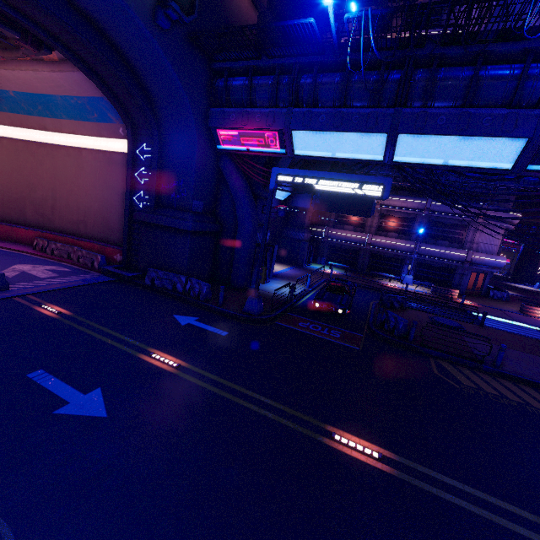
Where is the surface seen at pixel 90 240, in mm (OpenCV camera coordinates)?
(-13157, -2198, 19812)

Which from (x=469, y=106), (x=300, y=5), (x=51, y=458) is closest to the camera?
(x=51, y=458)

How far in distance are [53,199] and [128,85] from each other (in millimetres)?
11952

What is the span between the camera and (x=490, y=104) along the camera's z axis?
10.8 meters

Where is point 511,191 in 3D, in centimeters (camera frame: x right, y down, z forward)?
(2154, -703, 2406)

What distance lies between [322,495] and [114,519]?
3744 mm

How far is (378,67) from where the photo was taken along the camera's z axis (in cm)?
1237

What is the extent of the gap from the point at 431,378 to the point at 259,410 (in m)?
7.41

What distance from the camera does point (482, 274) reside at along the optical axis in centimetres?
2967

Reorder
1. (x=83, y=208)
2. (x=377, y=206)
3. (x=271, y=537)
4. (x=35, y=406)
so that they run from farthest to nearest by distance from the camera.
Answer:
(x=377, y=206), (x=83, y=208), (x=35, y=406), (x=271, y=537)

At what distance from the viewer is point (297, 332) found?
13.0m

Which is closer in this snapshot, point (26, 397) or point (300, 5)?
point (26, 397)

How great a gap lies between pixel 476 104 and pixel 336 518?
14643 mm

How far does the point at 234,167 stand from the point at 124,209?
7.65m

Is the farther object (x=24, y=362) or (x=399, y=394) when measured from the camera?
(x=399, y=394)

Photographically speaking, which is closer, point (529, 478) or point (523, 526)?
point (523, 526)

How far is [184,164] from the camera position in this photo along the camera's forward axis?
15.6 meters

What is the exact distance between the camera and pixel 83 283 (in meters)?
14.6

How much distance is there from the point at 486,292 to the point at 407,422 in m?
30.3

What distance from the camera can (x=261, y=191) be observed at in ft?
61.2

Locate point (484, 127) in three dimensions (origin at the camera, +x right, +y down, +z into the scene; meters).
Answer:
(8.39, -5.55, 10.55)

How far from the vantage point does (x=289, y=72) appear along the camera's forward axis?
14.1 meters

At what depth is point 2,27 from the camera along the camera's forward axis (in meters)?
11.0
